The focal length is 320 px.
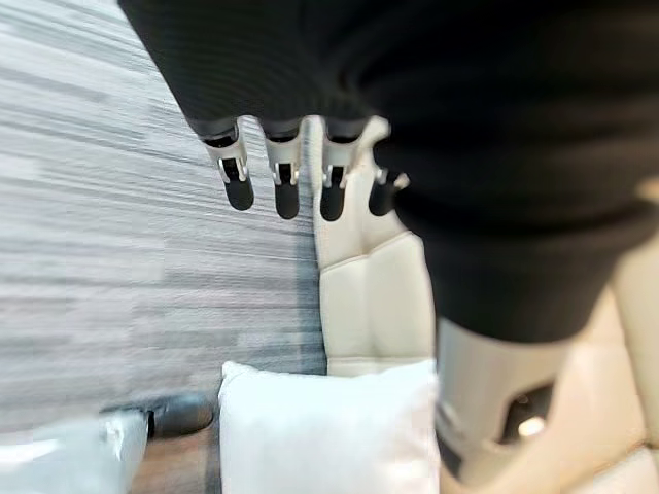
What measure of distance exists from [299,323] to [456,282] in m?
0.695

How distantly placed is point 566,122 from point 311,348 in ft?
2.392

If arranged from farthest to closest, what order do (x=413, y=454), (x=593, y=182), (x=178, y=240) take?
(x=178, y=240) > (x=413, y=454) > (x=593, y=182)

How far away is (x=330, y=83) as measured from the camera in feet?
0.235

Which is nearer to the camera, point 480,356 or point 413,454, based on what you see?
point 480,356

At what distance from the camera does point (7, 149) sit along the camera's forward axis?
549 millimetres

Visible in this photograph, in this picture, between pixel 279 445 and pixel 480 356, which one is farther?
pixel 279 445

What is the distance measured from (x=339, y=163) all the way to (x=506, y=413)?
0.419ft

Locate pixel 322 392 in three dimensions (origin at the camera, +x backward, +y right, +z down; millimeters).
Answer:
(-461, -19, 180)

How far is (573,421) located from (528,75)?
0.636m

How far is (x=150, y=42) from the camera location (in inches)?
2.77

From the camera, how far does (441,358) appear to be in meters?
0.072

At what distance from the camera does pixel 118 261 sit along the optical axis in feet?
1.912

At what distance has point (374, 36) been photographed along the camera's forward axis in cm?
5.2

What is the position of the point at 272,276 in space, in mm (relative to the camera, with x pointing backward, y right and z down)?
(-727, -144, 22)

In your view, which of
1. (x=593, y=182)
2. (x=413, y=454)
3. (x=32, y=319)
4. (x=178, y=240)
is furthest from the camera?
(x=178, y=240)

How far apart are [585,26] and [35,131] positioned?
0.816m

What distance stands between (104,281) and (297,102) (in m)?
0.623

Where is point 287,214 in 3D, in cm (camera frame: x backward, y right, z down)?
(-21.7, -3.2, -3.5)

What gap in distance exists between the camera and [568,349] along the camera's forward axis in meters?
0.060

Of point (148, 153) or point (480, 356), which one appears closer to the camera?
point (480, 356)

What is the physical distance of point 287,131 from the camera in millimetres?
141

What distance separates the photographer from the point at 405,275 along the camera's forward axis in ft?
1.712
